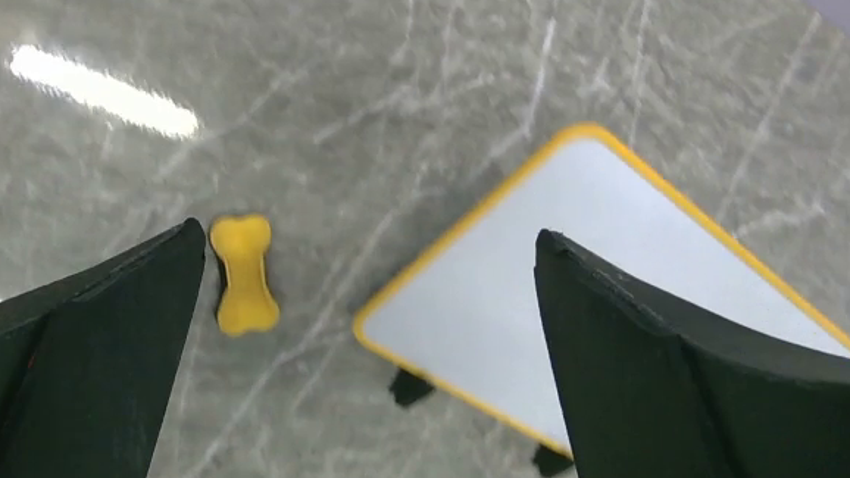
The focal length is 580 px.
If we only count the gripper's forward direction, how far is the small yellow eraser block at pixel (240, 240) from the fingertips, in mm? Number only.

113

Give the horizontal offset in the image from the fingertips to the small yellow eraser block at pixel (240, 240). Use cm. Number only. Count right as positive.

-9.0

